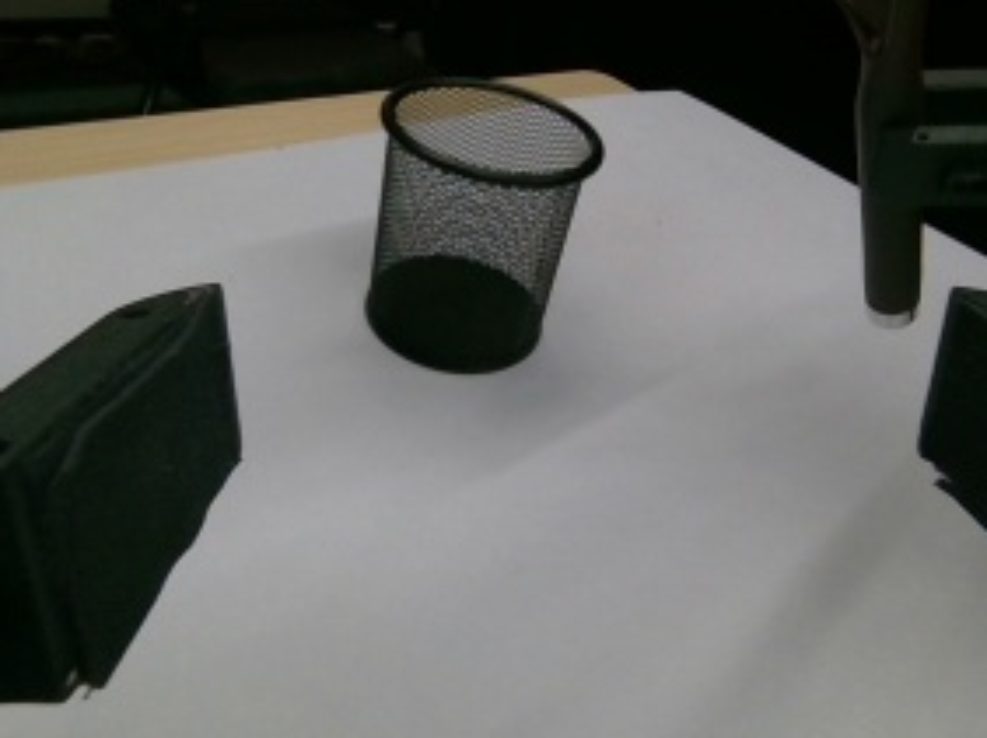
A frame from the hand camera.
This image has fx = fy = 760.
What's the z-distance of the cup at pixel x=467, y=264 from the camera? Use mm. About 298 millimeters from the camera.
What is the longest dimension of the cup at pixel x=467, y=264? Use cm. Maybe 12.9 centimeters.
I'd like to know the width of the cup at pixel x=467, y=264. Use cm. Best guess: 7.7 centimeters.
